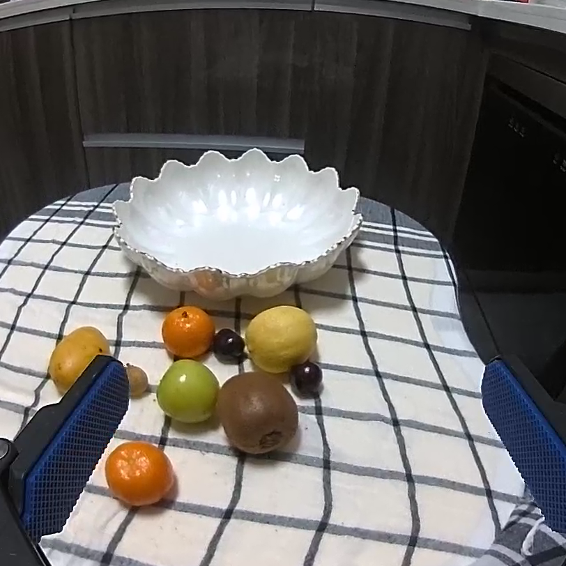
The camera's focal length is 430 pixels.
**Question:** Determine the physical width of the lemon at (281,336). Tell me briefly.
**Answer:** 6.0 centimeters

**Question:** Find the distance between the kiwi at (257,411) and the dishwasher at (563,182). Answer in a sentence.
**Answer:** The distance is about 54.9 centimeters.

